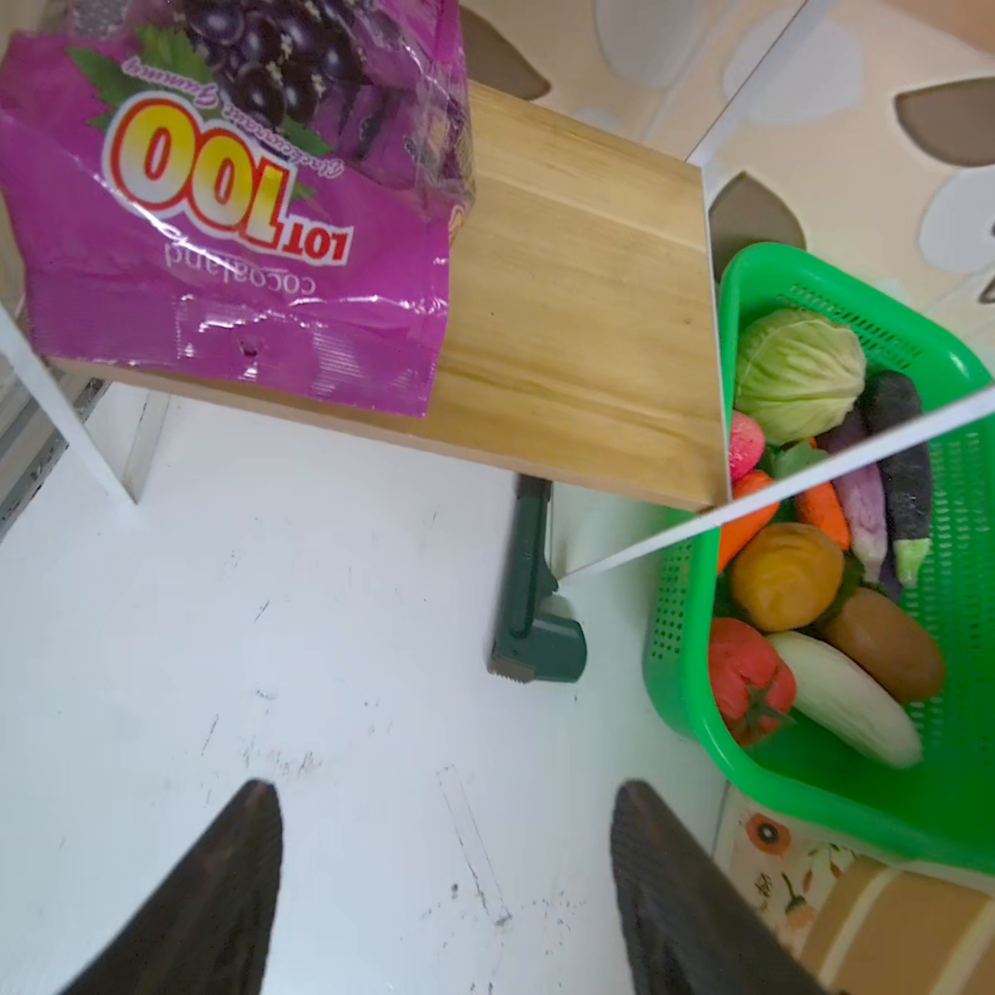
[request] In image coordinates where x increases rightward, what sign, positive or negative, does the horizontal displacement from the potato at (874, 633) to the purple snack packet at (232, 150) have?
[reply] negative
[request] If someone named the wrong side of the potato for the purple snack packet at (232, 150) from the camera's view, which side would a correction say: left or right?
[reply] left
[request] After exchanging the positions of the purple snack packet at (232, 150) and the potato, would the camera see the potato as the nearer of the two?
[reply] yes
